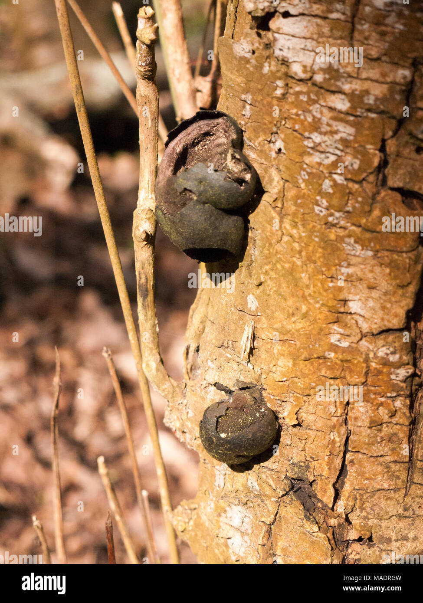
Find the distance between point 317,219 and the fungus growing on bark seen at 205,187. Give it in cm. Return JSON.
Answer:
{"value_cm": 4.8}
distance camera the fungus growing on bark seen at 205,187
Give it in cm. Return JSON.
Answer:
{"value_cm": 27.5}
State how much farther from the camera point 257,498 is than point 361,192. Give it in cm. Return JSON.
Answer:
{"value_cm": 4.4}
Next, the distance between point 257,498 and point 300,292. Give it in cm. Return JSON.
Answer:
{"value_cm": 9.9}
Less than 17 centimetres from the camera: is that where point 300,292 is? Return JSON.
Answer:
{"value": false}
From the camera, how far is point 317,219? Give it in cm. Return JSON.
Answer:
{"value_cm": 27.1}
